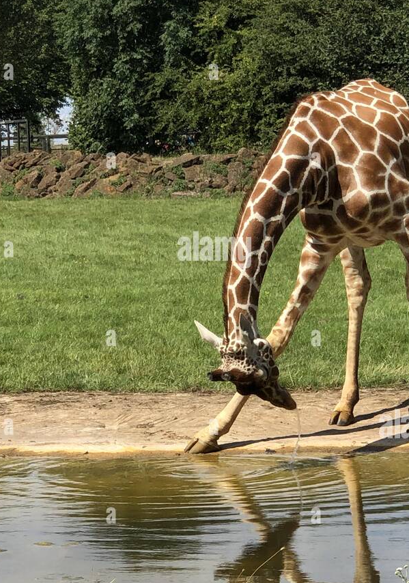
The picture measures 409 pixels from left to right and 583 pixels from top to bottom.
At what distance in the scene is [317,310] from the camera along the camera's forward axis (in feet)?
50.9

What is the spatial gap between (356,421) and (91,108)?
3775cm

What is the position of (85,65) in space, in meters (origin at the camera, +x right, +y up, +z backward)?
(-4.76, 9.00, -48.22)

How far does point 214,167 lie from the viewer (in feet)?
96.3

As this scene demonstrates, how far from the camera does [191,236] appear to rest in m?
21.8

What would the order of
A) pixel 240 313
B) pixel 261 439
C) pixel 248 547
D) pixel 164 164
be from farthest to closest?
pixel 164 164 > pixel 261 439 > pixel 240 313 > pixel 248 547

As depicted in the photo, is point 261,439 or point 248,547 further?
point 261,439

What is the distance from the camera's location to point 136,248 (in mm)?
20443

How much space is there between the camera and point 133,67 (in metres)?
46.3

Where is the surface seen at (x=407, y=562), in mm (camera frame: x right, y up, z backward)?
(1140, -1516, -6780)

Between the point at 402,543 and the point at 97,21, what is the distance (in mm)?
41054

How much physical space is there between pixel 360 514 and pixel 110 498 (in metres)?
1.75

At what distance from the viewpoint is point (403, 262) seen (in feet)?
60.7

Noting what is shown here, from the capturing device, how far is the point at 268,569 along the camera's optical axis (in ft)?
22.1

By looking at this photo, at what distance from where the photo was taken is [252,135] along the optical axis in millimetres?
40105

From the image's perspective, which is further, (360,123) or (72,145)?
(72,145)

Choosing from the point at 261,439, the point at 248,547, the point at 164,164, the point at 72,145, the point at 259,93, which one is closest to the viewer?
the point at 248,547

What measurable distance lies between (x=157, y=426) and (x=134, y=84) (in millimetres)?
36523

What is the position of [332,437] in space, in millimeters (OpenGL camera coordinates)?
(1075, -1221, -10134)

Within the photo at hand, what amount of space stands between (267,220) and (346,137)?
1.20 m

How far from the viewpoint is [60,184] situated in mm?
29964

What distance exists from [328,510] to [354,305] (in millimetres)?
3455

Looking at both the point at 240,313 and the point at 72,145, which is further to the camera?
the point at 72,145
